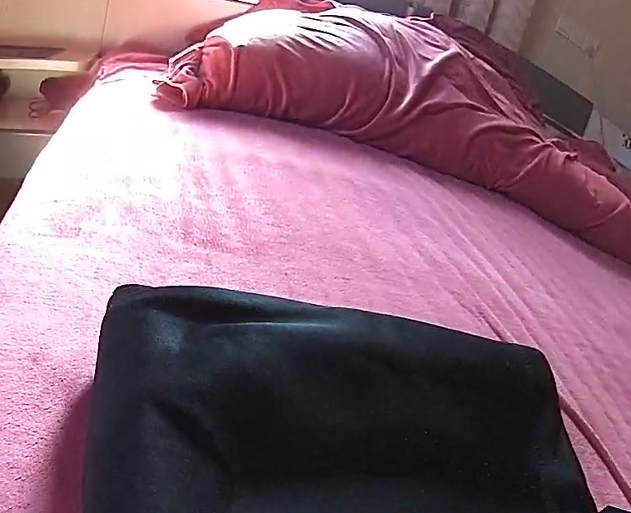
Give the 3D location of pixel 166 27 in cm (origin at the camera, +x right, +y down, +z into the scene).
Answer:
(-41.3, -75.8, 148.8)

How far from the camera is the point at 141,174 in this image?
0.58m

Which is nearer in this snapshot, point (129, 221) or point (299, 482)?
point (299, 482)

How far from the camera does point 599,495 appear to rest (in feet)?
1.17

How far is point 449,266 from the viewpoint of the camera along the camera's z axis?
24.65 inches

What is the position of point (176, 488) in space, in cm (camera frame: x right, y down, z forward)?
(-5.2, 8.9, 17.8)

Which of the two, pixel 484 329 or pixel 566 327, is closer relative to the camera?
pixel 484 329

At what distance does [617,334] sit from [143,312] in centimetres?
73.5

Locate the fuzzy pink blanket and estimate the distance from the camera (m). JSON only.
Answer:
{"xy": [283, 224], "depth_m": 0.561}

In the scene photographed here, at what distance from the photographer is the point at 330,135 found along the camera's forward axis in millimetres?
1020

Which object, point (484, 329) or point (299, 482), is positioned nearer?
point (299, 482)

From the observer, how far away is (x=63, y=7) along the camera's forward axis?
136.8 centimetres

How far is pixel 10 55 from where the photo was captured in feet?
4.14

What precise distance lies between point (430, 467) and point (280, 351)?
0.315 ft

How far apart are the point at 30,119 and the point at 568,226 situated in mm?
1444

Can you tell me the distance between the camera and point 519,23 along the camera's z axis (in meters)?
1.80

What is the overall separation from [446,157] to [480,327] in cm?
64.4

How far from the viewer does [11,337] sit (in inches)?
11.96
